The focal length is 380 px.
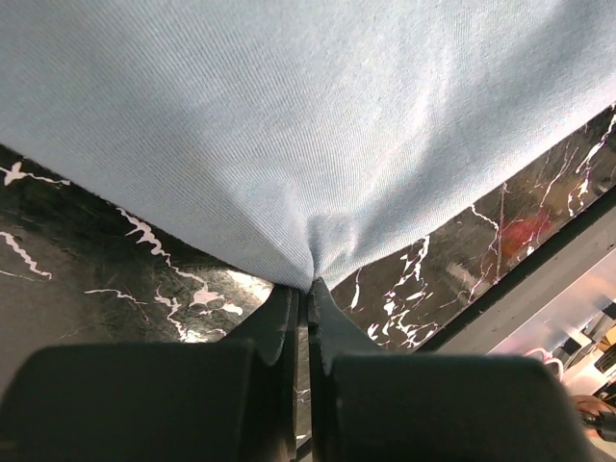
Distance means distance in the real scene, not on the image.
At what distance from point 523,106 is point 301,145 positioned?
8.1 centimetres

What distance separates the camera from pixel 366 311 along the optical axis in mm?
206

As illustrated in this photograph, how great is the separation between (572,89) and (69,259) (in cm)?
16.7

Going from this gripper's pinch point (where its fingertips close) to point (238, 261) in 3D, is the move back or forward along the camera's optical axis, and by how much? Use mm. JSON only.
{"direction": "back", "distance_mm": 26}

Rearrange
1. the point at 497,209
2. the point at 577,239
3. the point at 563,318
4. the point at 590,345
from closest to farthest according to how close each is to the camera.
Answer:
1. the point at 497,209
2. the point at 577,239
3. the point at 563,318
4. the point at 590,345

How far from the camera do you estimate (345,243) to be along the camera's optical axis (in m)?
0.137

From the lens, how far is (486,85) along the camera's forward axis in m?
0.121

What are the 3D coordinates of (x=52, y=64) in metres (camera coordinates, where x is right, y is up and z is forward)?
(-0.047, 0.031, 0.068)

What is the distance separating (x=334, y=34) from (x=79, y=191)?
7.2 cm

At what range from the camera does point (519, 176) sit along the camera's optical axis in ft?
0.660

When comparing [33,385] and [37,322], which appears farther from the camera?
[37,322]

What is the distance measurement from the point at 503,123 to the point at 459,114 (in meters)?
0.018

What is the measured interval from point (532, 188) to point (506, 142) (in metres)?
0.108

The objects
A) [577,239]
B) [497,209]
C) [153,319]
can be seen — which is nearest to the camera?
[153,319]

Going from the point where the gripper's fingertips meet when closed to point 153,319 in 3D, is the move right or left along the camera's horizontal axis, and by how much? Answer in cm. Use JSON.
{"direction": "left", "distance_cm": 5.1}

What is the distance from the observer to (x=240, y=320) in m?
0.095

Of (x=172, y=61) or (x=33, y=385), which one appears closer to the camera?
(x=33, y=385)

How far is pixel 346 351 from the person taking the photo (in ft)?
0.247

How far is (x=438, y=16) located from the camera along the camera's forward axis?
10.1cm

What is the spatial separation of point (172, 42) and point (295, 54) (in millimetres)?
28

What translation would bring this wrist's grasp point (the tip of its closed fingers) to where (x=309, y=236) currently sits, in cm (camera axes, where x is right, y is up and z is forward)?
(0.2, 1.9, -2.2)

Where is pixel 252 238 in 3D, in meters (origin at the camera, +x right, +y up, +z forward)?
(-0.017, -0.001, 0.114)

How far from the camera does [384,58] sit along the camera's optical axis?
10.0 cm

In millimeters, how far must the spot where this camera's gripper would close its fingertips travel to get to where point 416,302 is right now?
112

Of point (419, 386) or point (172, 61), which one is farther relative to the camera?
point (172, 61)

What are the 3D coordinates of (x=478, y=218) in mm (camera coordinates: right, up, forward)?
(94, 9, 207)

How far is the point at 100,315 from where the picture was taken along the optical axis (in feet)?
0.377
